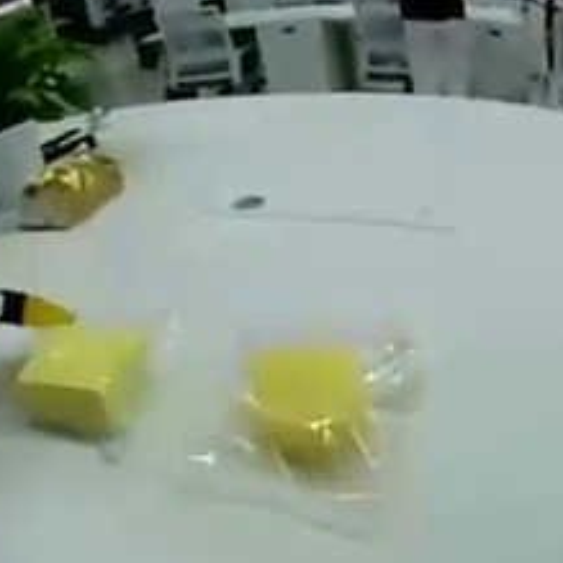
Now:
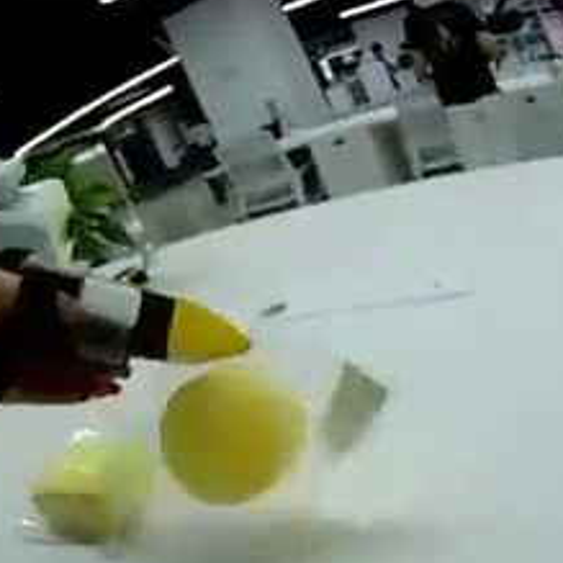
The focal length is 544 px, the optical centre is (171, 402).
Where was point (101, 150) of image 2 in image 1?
[27, 2]
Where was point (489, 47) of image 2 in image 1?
out of view
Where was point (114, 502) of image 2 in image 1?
[112, 399]
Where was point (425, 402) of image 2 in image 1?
[420, 333]
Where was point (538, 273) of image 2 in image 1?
[519, 226]
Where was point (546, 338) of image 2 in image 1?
[530, 294]
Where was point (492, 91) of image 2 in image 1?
[457, 16]
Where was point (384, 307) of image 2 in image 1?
[366, 222]
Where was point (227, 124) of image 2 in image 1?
out of view
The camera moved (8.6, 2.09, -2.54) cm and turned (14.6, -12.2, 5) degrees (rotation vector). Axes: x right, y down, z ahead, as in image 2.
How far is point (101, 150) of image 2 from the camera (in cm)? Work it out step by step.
In image 1: (27, 2)
Lens distortion: too large to triangulate
Depth ≈ 544.8 cm
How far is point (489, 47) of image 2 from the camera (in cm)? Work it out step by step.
In image 1: out of view, so can't triangulate
Depth ≈ 192.7 cm
